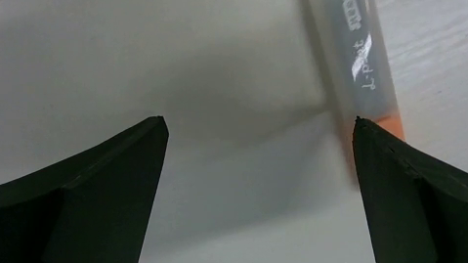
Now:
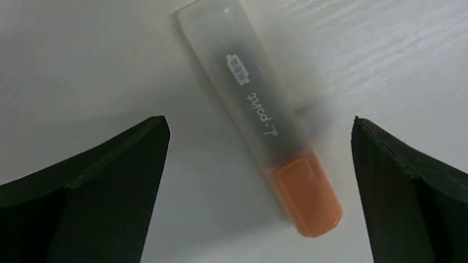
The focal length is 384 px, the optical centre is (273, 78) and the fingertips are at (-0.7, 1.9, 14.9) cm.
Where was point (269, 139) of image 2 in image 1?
[366, 92]
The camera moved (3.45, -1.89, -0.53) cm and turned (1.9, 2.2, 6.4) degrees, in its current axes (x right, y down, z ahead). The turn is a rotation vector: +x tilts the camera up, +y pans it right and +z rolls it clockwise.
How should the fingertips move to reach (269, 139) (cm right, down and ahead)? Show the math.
Same point in image 1: (366, 92)
Lens distortion: small
Without the rotation = (366, 92) rotated by (-1.9, -2.2, -6.4) degrees = (352, 95)
Parallax in x = 352 - 269 = 83 px
Pixels from centre = 352 - 273 = 79 px
Depth = (focal length × move right - pixels from centre × move ahead) / parallax = (384 × 3.45 - 79 × (-0.53)) / 83 = (1324.8 - (-41.87)) / 83 = 1366.67 / 83 = 16.5 cm
Right of the camera = (x - centre x) × depth / focal length = (269 - 273) × 16.5 / 384 = -0.2 cm
Down from the camera = (y - centre y) × depth / focal length = (139 - 78) × 16.5 / 384 = 2.6 cm
From the fingertips = (right, down, depth) - fingertips = (-0.2, 2.6, 16.5) - (-0.7, 1.9, 14.9) = (0.5, 0.7, 1.6) cm
Between the fingers? maybe
